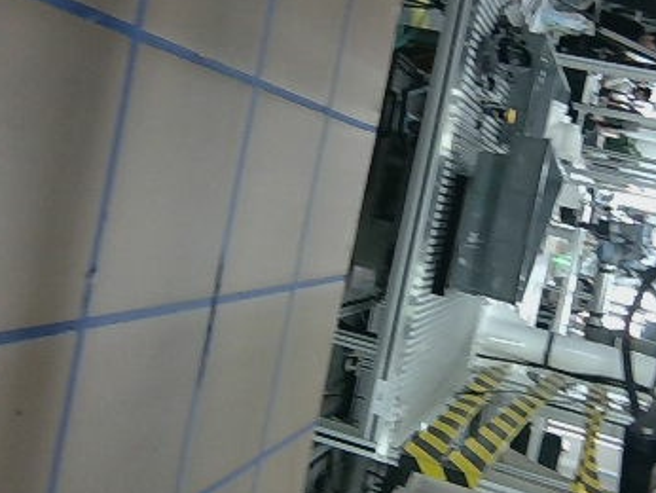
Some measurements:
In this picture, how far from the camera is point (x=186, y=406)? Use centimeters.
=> 97.9 centimeters.
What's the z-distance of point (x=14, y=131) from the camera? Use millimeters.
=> 615 millimeters.
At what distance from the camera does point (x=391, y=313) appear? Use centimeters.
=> 199.4 centimeters.
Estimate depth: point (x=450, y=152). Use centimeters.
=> 203.8 centimeters.
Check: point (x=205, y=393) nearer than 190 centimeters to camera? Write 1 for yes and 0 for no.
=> 1
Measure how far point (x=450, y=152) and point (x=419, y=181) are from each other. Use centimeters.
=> 12.9 centimeters.
